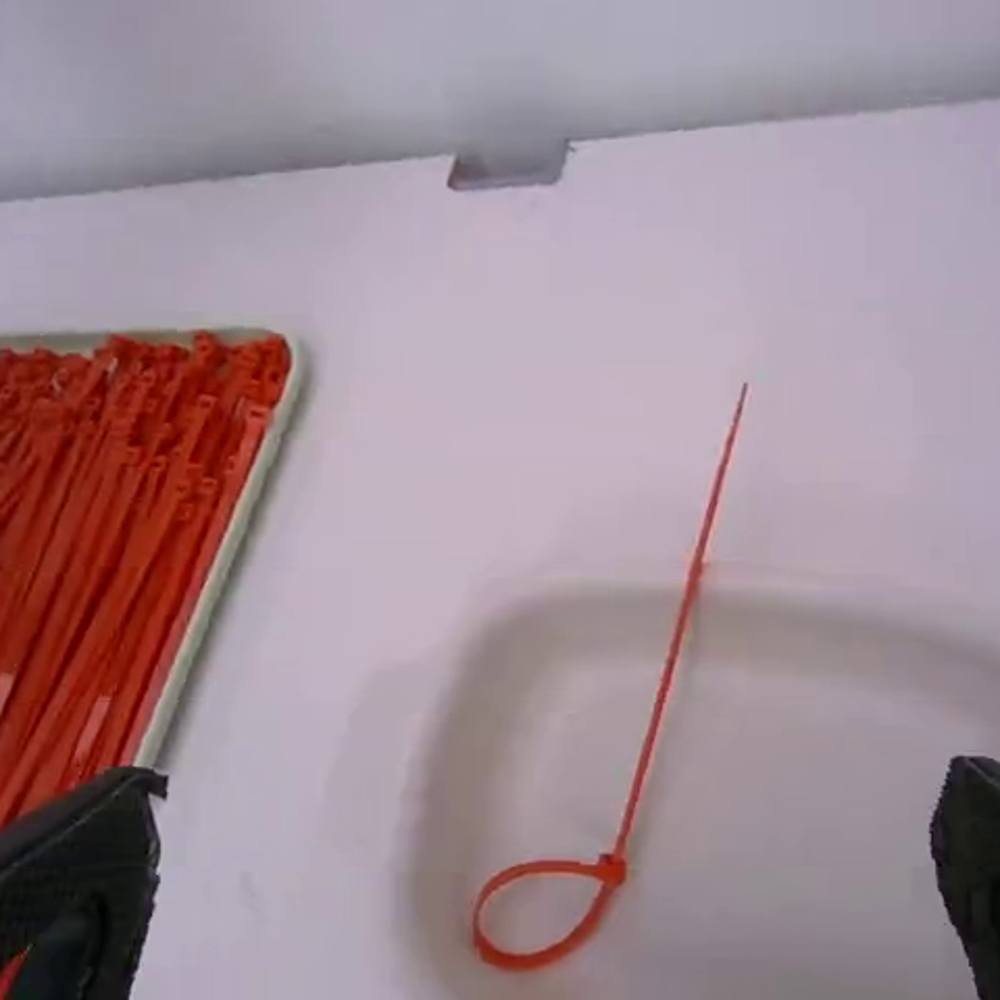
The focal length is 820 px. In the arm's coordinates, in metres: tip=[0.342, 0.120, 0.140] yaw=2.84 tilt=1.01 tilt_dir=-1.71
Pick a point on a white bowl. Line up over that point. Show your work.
White bowl: pixel (859, 834)
Going straight down, the gripper lands at: (705, 919)
Error right in the picture ~ 0.047 m
Error up in the picture ~ 0.021 m
Picture right, in the arm's axes = (cos(yaw), sin(yaw)) = (cos(2.84), sin(2.84)) = (-0.955, 0.297)
Picture up, in the arm's axes = (-sin(yaw), cos(yaw)) = (-0.297, -0.955)
Move = error right * picture right + error up * picture up = 0.047 * (-0.955, 0.297) + 0.021 * (-0.297, -0.955) = (-0.051, -0.006) m
Goal = tip + move = (0.342, 0.120) + (-0.051, -0.006) = (0.291, 0.114) m
Length of the move = sqrt((-0.051)**2 + (-0.006)**2) = 0.051 m
Lined up before the move (within 0.02 m)? 0.051 >= 0.02, so no
